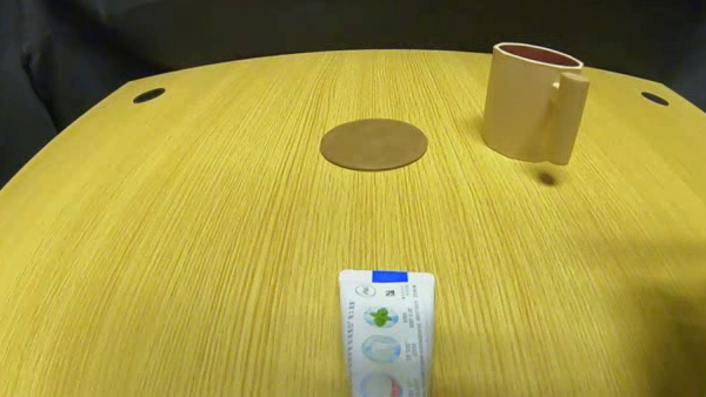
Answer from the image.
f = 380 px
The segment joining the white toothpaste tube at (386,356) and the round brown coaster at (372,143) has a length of 223 millimetres.
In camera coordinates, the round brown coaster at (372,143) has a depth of 315 millimetres.
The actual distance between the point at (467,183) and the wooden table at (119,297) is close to 256 millimetres.
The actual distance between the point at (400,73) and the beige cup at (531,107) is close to 254 millimetres.
